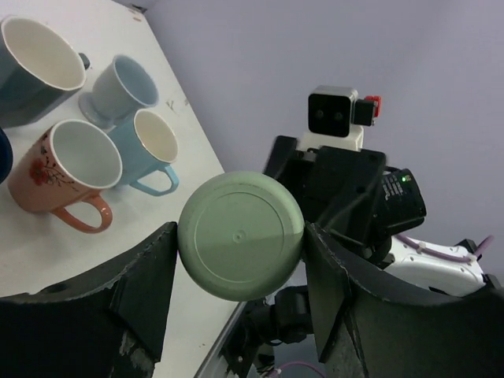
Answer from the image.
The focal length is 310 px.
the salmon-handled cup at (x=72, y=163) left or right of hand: left
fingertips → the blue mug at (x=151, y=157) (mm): 289
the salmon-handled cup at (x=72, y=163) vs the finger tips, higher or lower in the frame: higher
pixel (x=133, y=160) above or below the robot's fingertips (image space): above
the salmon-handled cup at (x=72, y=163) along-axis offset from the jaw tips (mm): 176
